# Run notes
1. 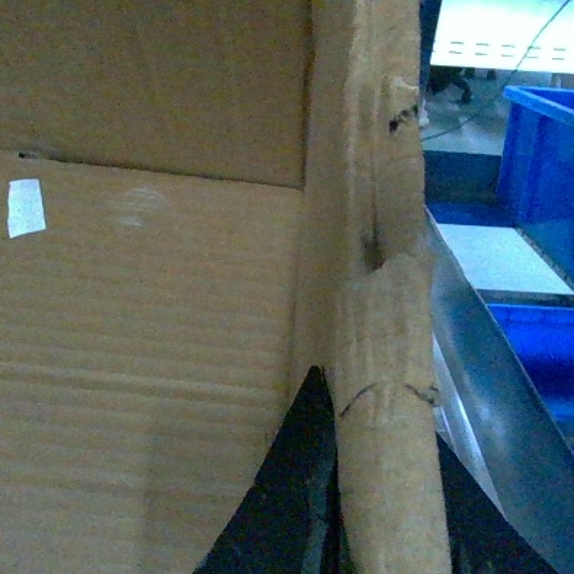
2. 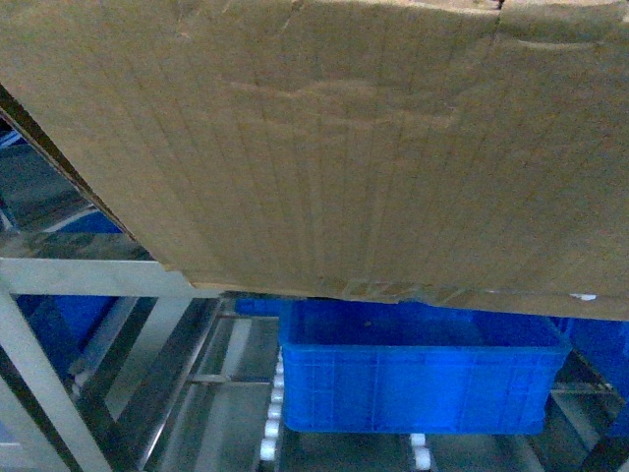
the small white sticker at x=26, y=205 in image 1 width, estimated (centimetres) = 1.6
